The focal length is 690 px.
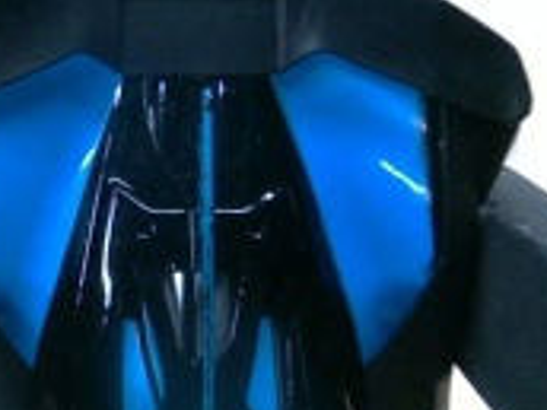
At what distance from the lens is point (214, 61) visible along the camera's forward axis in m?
0.074

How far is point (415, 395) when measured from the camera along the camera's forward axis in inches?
3.44

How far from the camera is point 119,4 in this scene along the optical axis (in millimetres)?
70

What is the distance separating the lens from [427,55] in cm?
7.9

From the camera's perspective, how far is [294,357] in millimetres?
85

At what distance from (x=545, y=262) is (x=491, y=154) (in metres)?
0.014

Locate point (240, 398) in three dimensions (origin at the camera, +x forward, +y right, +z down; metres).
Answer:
(0.083, -0.004, 0.022)

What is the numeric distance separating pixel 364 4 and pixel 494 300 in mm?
37

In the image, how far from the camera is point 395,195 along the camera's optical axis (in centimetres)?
8.2

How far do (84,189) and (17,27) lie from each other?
0.75 inches

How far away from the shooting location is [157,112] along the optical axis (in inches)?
2.98

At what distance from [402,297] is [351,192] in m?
0.014

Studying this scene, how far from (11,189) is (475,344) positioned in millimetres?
58

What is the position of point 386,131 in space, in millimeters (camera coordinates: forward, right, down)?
(81, 12, -8)

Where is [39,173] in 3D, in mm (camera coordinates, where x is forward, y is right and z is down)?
(73, -26, -3)

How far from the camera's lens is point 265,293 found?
83 mm

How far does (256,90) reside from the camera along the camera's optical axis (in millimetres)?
78
